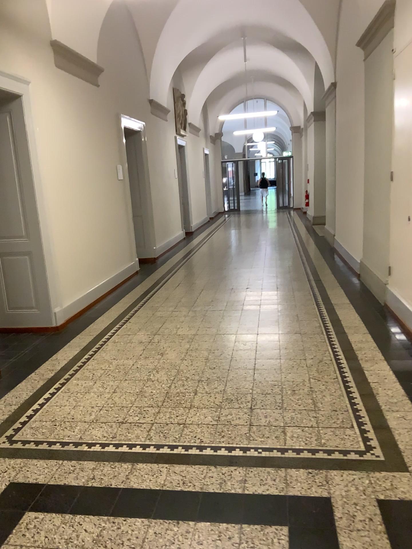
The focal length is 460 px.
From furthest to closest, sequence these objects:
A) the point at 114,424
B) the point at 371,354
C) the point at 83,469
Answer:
the point at 371,354 → the point at 114,424 → the point at 83,469

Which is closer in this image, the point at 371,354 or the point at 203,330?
the point at 371,354

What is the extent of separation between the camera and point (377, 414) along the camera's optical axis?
279cm

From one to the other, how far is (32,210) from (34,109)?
1.02m

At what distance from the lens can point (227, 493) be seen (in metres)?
2.17

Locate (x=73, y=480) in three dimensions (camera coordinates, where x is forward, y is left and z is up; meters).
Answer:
(2.32, 0.68, -1.06)

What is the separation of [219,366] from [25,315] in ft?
7.63

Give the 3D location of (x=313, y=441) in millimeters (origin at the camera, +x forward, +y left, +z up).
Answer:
(2545, -594, -942)

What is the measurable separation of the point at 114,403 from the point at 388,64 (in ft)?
13.5

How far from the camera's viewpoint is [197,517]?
202 cm

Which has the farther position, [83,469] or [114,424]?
[114,424]

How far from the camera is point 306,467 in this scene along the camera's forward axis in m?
2.32

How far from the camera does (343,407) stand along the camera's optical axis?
2.89 meters

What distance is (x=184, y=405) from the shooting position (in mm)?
3033

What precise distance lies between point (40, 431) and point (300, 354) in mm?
2061

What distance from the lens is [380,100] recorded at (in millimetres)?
4812

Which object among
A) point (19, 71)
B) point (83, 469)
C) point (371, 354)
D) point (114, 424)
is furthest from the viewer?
point (19, 71)

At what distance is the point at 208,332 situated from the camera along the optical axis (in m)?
4.43

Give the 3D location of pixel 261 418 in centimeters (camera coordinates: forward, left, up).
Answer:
(282, -34, -90)

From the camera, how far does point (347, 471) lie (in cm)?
227

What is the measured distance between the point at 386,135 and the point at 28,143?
140 inches

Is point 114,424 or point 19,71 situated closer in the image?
point 114,424

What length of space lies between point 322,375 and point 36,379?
2.19 metres
